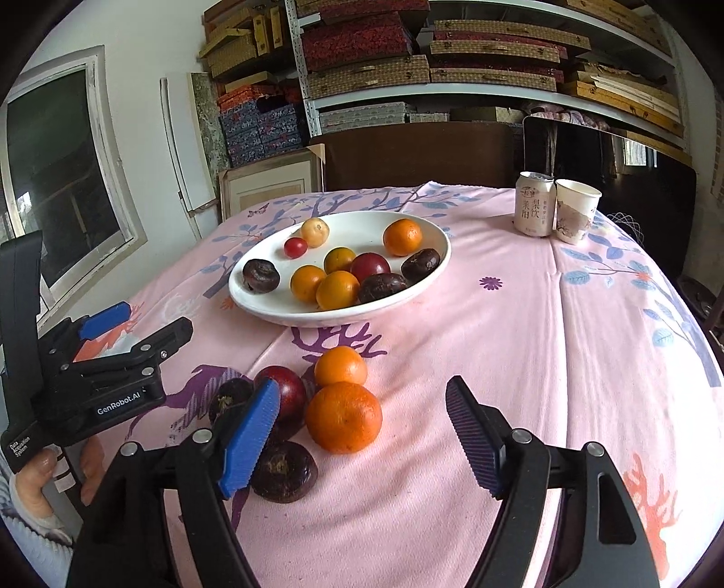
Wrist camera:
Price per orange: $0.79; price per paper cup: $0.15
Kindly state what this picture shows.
The picture shows black grippers positioned near fruit on a pink patterned tablecloth, with a white plate of further fruit behind them.
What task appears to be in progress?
Handling or sorting fruit with grippers.
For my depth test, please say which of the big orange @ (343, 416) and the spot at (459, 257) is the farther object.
The spot at (459, 257).
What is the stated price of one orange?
The stated price of one orange is $0.79.
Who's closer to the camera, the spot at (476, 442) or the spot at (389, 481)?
The spot at (476, 442).
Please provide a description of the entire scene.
A table covered with a pink patterned cloth holds a white plate of assorted fruit, with more fruit lying on the cloth in front of it. Black gripper jaws with ridged pads extend into the foreground, and another gripper device is held by a hand at the left. Behind the table are a can, a paper cup, and shelves stacked with boxes, while a window is visible on the left wall.
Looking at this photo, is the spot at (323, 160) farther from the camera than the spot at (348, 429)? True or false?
True.
